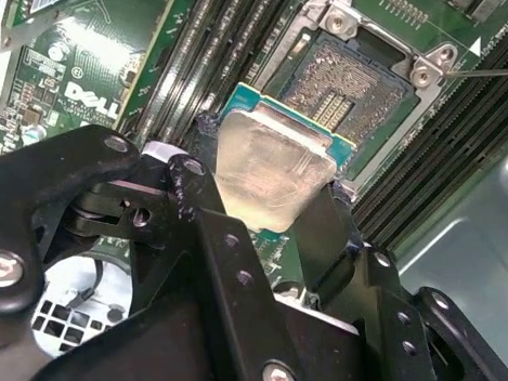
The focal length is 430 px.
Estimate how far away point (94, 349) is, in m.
0.061
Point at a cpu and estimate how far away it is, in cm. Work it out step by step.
Position in the image: (272, 161)
Edge pixels: (216, 138), (315, 193)
Span in pixels = √((315 - 216)² + (193 - 138)²) = 113 px
True span ≈ 4.0 cm
Depth = focal length · true span / span in pixels = 430 · 4.0 / 113 = 15.2 cm
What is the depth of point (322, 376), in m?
0.076
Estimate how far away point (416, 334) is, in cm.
9.1
